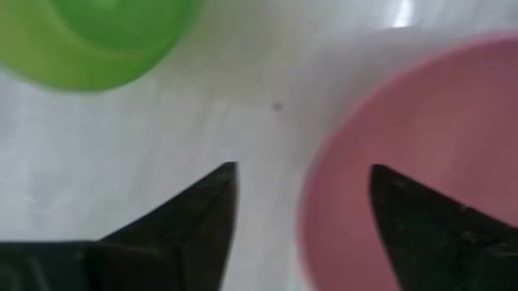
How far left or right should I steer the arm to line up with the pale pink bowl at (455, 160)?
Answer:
9.3 centimetres right
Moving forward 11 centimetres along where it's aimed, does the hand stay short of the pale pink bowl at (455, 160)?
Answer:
No
